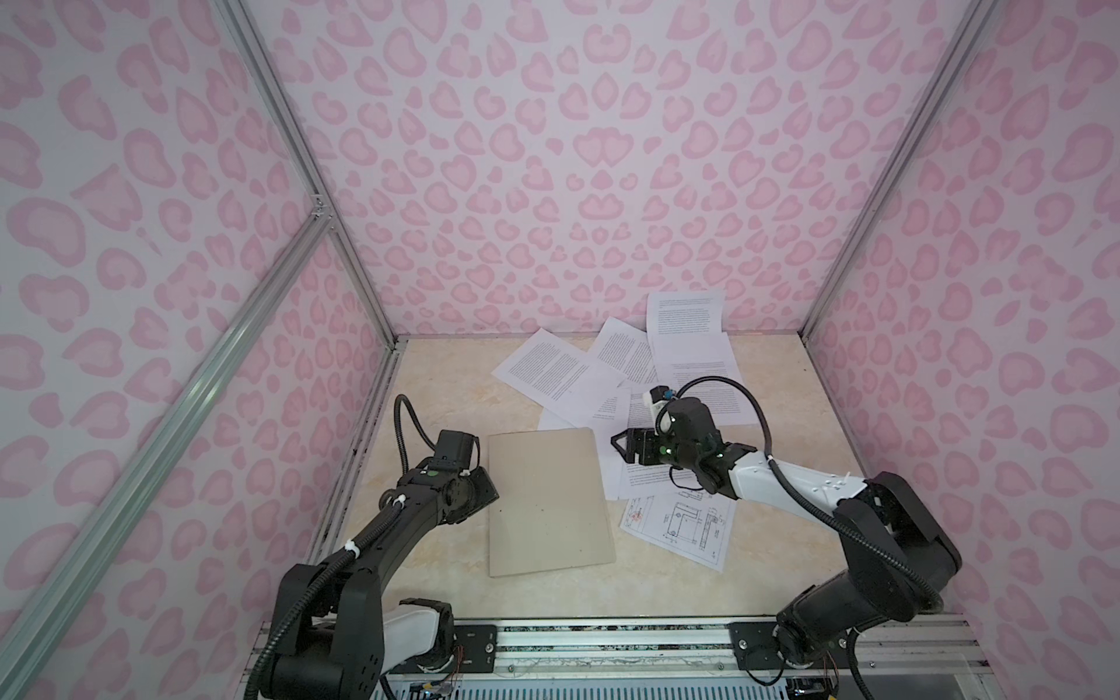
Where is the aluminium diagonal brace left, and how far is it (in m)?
(107, 496), 0.519 m
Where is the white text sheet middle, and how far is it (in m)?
(616, 335), 1.234 m
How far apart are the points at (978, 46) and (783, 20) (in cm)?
32.2
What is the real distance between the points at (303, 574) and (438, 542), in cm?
46.3
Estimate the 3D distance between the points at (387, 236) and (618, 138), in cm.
57.2
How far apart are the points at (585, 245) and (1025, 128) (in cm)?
77.1
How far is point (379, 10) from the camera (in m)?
0.725
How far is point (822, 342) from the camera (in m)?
1.207
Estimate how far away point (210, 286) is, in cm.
68.1
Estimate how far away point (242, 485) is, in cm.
75.2
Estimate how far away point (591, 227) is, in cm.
102.2
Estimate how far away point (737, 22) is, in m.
0.741
